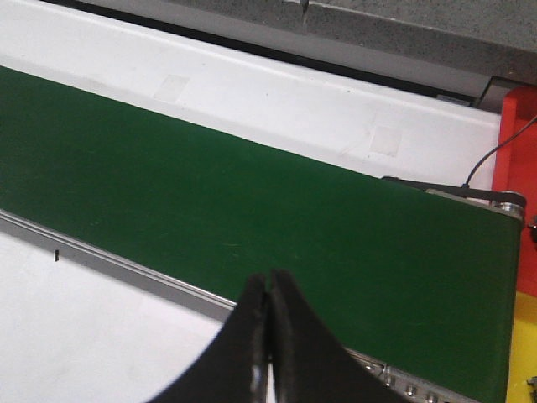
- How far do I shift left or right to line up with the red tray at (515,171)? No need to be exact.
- right by 26 cm
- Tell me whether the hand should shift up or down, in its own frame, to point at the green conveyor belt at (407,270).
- down
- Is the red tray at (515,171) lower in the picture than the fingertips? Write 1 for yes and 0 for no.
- 0
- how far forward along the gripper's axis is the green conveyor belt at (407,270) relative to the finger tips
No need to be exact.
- 18 cm
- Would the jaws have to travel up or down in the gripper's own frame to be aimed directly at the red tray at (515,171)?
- down
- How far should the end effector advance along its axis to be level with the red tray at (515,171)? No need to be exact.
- 32 cm
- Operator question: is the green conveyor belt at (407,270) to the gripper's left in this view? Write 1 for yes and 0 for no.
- 0
